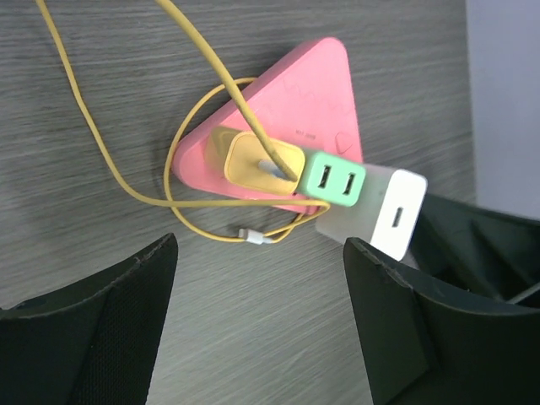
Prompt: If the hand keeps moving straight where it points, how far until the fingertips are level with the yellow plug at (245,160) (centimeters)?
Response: About 3.6 cm, forward only.

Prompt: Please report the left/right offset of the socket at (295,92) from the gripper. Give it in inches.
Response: 0.8 in to the right, approximately.

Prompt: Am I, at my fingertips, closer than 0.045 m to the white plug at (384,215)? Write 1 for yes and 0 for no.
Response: 0

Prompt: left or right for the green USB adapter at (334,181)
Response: It's right for the green USB adapter at (334,181).

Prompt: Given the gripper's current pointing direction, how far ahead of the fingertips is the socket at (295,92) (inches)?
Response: That'd be 4.1 in.

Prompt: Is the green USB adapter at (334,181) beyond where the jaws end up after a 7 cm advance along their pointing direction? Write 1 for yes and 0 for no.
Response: 0

